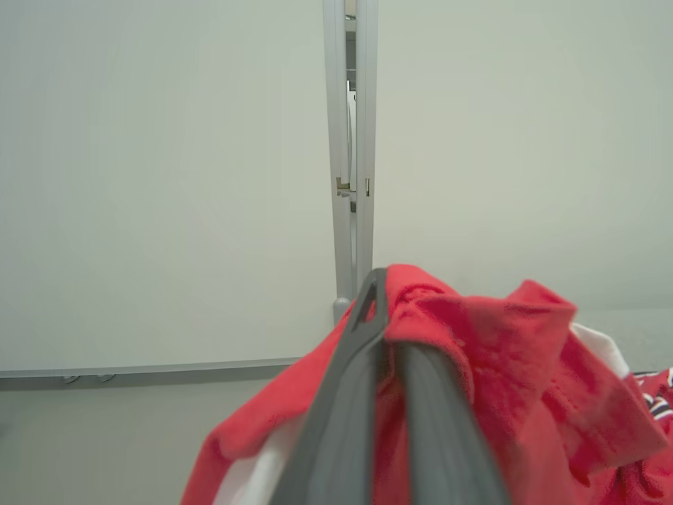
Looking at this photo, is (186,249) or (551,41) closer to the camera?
(551,41)

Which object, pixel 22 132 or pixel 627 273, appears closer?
pixel 22 132

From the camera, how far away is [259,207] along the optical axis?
68.8 centimetres

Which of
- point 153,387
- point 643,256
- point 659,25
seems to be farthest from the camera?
point 153,387

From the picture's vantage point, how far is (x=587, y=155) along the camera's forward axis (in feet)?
2.07

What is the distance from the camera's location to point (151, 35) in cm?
57.0

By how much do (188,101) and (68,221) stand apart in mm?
333

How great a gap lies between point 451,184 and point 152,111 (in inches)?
21.75

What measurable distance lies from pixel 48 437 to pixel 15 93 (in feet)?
2.22

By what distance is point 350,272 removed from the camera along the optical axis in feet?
2.46

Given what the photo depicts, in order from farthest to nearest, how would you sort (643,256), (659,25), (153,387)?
(153,387), (643,256), (659,25)

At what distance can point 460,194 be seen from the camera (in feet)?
2.20

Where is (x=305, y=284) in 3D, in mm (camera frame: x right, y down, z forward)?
(-66, 69, 756)

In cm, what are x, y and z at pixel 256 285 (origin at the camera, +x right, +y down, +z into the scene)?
(-16.8, 7.1, 75.6)

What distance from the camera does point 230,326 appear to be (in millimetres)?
796

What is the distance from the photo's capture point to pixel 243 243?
71.8 cm

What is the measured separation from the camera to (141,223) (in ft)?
2.29

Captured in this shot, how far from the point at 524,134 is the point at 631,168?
0.26 m

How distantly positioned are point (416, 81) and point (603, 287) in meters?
0.66

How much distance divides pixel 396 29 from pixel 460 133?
0.689 feet

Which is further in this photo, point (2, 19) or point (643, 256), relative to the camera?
point (643, 256)

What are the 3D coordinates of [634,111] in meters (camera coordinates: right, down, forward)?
(0.579, -0.275, 0.592)

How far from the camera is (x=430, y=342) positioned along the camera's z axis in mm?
79
